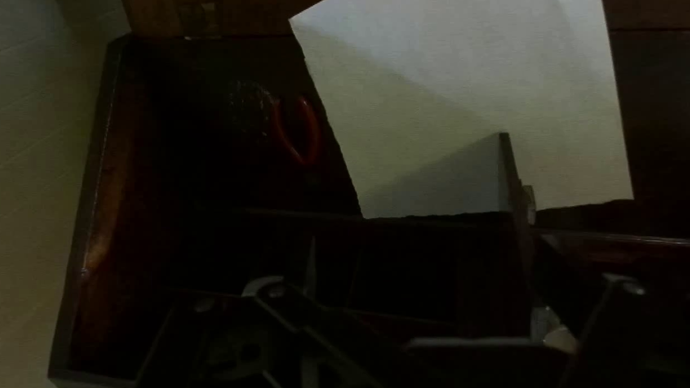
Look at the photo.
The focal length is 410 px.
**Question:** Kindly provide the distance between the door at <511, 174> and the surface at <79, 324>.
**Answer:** Looks like 16.9 inches.

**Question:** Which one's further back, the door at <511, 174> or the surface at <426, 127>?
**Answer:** the surface at <426, 127>

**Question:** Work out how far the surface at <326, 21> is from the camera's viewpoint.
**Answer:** 15.2 inches, roughly.

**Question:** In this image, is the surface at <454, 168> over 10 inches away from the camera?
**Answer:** yes

